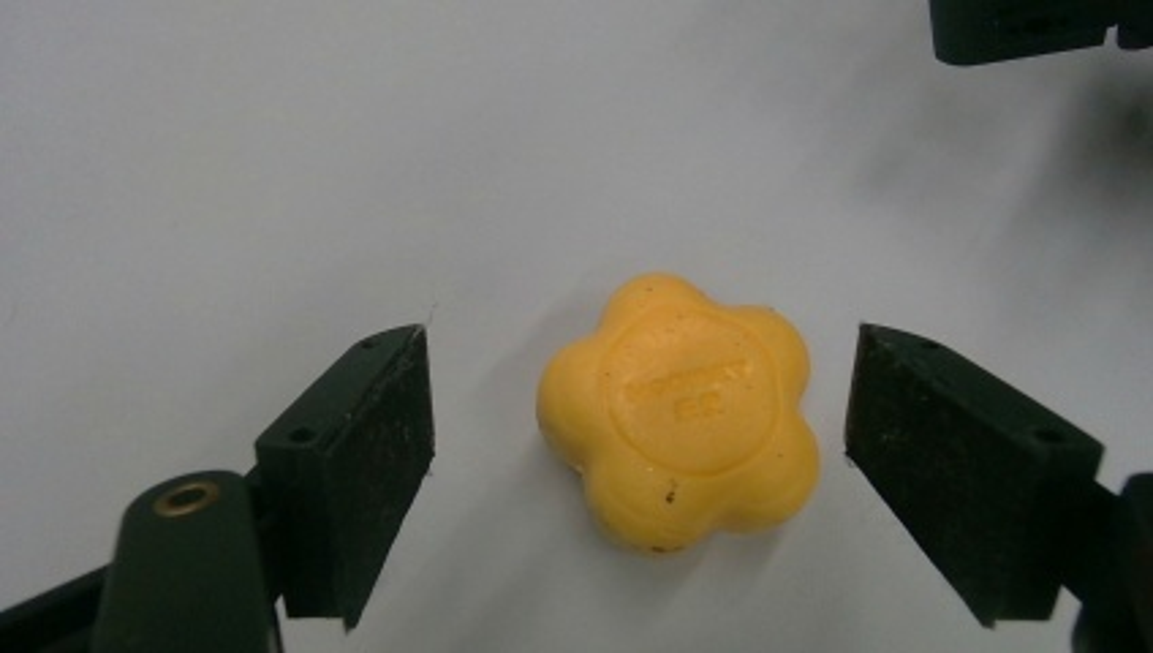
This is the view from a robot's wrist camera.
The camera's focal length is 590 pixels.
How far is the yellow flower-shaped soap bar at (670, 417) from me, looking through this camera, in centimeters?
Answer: 12.1 centimeters
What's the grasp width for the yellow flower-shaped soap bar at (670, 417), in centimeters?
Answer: 5.5 centimeters
